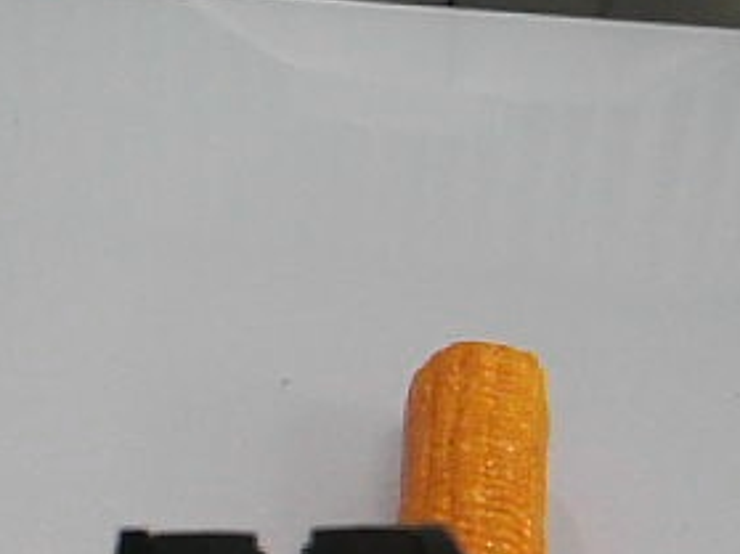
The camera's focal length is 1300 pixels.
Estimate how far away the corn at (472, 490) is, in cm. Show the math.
True size ≈ 4.0 cm
Opposite edges: (402, 489), (548, 492)
Size in the image = √((548 - 402)² + (492 - 489)²) = 146 px
Depth = focal length · true size / size in the image = 1300 · 4.0 / 146 = 35.6 cm
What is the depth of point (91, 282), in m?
0.523
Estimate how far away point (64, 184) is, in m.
0.602
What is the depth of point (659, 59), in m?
0.789
